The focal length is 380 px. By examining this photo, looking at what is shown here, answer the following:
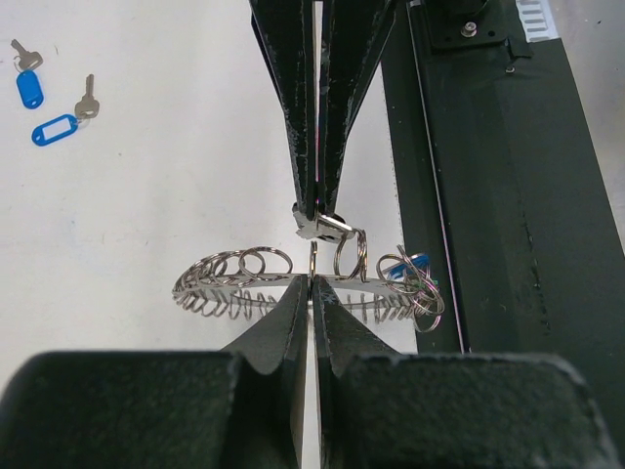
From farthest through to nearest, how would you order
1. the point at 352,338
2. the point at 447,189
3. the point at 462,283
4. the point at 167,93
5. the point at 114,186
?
the point at 167,93, the point at 114,186, the point at 447,189, the point at 462,283, the point at 352,338

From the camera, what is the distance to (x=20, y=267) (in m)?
0.345

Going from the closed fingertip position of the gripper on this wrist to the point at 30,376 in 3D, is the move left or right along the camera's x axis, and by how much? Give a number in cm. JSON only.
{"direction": "left", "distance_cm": 2.3}

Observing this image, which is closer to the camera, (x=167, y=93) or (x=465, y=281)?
(x=465, y=281)

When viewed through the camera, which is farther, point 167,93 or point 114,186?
point 167,93

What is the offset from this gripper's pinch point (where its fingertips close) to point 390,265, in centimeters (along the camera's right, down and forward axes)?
(6.3, 0.3, 16.4)

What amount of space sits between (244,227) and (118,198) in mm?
126

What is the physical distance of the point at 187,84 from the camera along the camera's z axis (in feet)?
1.256

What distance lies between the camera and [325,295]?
120 mm

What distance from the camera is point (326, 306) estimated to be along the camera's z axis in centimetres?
11.0

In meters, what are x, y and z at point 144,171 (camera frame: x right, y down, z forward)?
(-0.161, -0.065, 0.360)

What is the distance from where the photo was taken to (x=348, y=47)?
0.316 feet

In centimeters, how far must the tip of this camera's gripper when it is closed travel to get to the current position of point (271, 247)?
17.7

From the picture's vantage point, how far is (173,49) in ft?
1.302

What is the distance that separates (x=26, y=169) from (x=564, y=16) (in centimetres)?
53.9

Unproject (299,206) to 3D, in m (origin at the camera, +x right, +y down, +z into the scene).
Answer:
(-0.005, -0.011, 0.130)

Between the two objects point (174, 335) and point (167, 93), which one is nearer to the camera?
point (174, 335)

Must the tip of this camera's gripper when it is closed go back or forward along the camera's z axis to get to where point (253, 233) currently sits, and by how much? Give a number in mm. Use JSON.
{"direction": "forward", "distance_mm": 183}

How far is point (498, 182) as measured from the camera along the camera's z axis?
1.049 ft

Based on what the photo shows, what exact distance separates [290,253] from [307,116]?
0.726 ft

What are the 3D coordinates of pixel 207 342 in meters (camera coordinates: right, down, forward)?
(-0.087, 0.083, 0.310)

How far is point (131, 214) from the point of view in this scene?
34.9 cm

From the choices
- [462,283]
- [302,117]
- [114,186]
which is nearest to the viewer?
[302,117]

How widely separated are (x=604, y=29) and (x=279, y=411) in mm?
455

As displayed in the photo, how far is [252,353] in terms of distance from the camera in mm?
77

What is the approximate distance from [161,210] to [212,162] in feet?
0.208

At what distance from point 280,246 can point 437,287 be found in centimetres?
13.2
